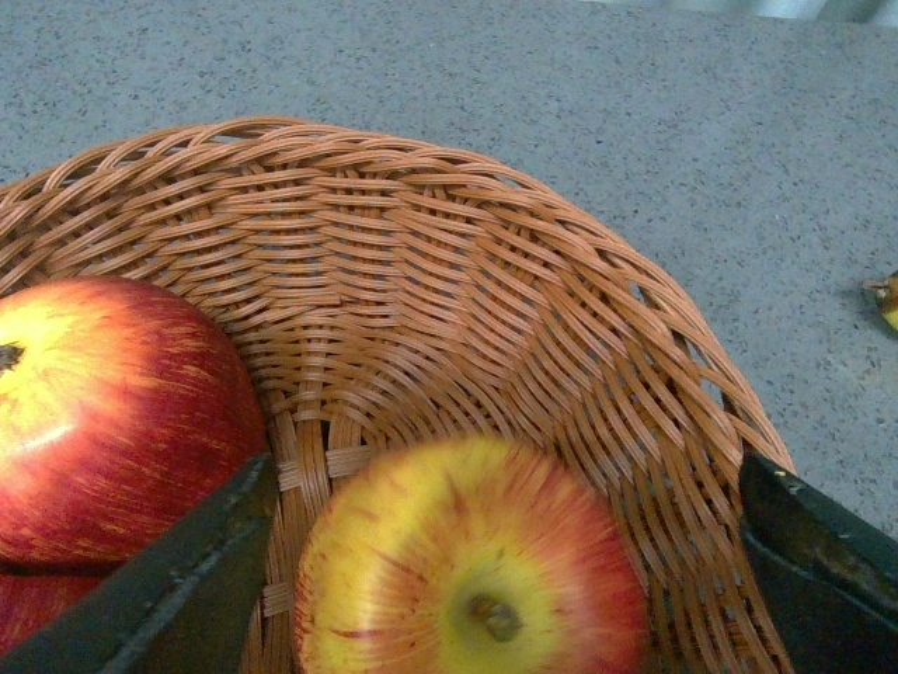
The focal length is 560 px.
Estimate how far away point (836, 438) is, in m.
0.199
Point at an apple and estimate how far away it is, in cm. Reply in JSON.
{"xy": [472, 560], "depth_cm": 9.8}
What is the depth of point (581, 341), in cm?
16.0
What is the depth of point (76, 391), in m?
0.111
